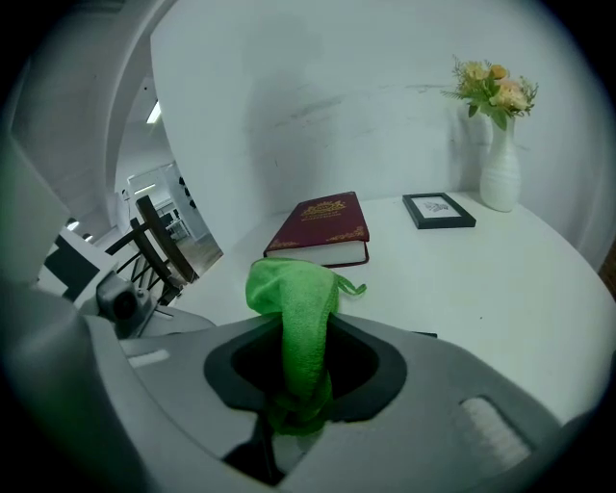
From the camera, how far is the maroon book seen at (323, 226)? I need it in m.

0.228 metres

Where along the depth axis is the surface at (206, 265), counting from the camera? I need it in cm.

225.0 centimetres

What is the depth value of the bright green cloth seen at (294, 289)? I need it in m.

0.100 metres

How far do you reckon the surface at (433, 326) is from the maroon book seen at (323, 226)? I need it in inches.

7.5 inches

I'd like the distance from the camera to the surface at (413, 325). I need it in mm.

107 millimetres

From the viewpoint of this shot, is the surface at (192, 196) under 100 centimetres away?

Yes

